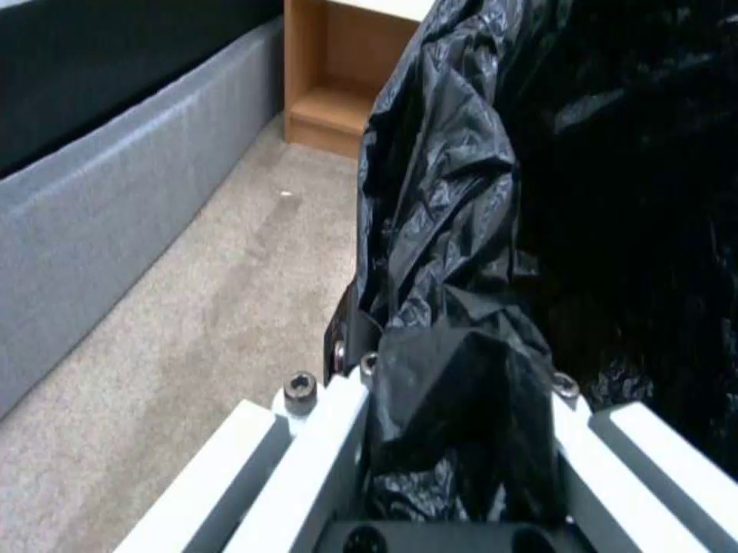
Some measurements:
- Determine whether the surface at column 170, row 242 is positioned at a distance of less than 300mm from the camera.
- No
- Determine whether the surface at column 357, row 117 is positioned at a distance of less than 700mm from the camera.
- No
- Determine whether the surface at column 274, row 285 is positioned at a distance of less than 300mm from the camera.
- No
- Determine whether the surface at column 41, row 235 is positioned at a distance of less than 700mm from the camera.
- Yes
